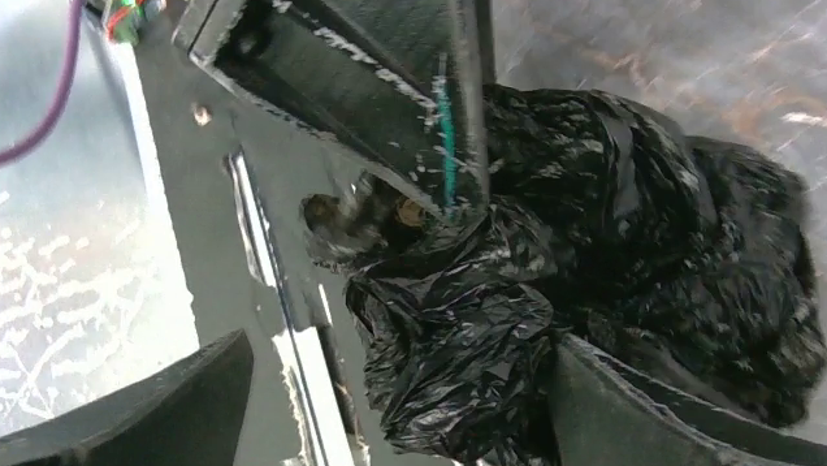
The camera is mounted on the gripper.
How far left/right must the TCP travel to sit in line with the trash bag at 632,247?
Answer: Right by 6.8 centimetres
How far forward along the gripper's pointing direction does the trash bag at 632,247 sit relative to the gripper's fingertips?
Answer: ~2.7 centimetres
